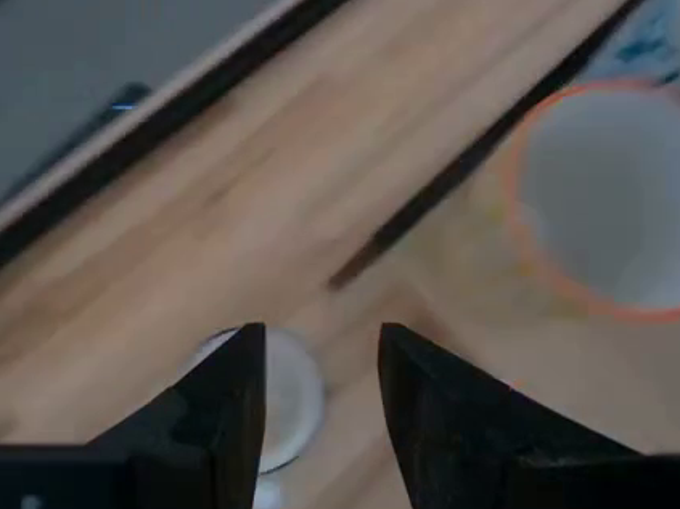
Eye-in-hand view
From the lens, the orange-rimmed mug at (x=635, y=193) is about 191 millimeters away.
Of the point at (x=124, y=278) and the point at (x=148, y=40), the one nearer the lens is the point at (x=124, y=278).
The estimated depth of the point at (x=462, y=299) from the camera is 289 millimeters.
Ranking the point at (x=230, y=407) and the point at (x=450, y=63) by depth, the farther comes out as the point at (x=450, y=63).
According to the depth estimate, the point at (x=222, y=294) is 411 millimeters from the camera.
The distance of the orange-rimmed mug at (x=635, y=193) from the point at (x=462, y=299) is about 114 millimeters.
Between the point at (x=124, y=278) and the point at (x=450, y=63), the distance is 339 millimeters.
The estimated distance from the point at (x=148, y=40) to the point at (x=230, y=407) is 1371 millimeters.
